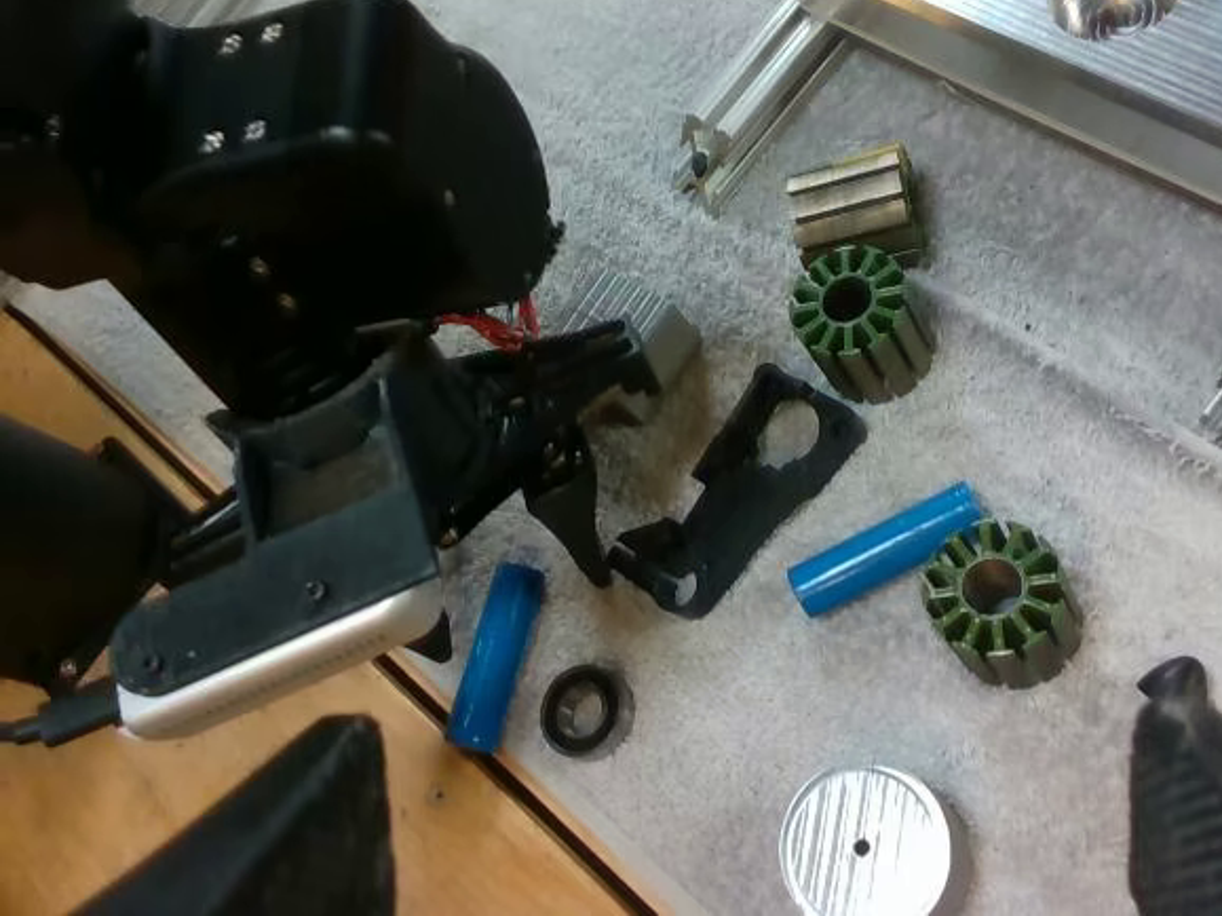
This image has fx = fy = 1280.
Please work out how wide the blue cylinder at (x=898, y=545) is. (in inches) 0.7 in.
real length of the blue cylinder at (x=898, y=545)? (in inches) 2.5 in.
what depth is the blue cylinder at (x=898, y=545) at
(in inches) 15.6 in.
